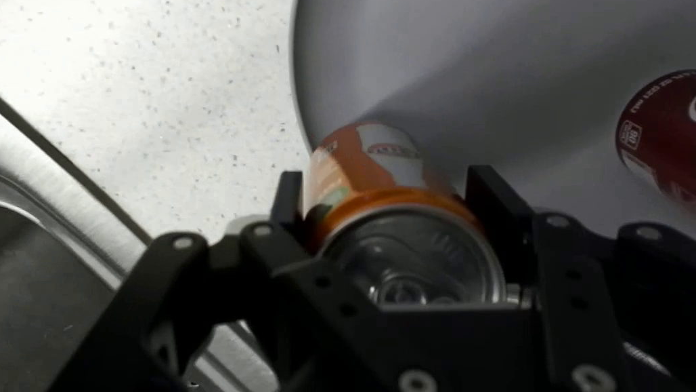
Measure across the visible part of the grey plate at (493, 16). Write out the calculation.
True size ≈ 17.3 cm
Edges: (293, 75), (656, 75)
Size in the image = 656 - 293 = 363 px
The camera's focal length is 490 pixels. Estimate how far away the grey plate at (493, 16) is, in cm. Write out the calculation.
Distance from the camera = focal length × true size / size in the image = 490 × 17.3 / 363 = 23.4 cm
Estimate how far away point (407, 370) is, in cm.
7.0
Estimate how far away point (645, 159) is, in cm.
22.3
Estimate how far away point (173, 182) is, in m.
0.280
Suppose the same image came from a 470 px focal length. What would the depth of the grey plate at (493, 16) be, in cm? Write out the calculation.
Distance from the camera = focal length × true size / size in the image = 470 × 17.3 / 363 = 22.4 cm
